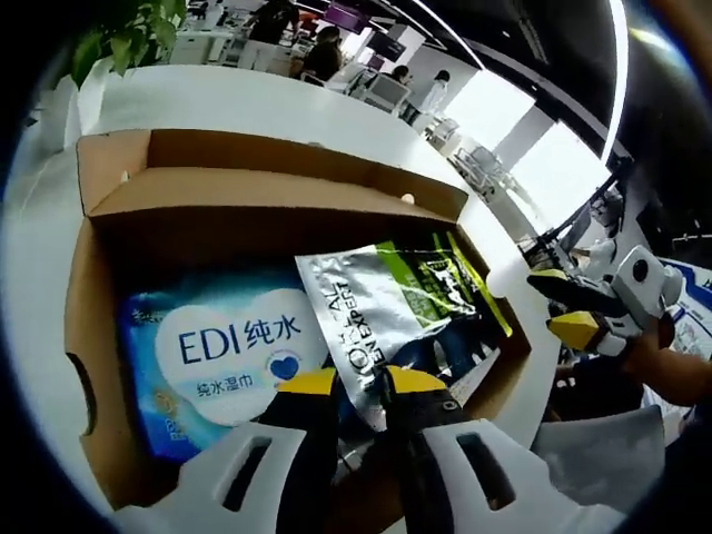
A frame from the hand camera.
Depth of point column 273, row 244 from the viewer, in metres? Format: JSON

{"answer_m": 0.135}

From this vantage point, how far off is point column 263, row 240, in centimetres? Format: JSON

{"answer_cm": 12.9}

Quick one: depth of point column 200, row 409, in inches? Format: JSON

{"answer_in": 3.2}

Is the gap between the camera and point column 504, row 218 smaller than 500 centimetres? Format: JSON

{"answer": true}

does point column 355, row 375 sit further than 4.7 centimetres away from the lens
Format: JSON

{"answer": true}

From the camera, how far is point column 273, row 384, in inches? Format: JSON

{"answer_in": 4.4}

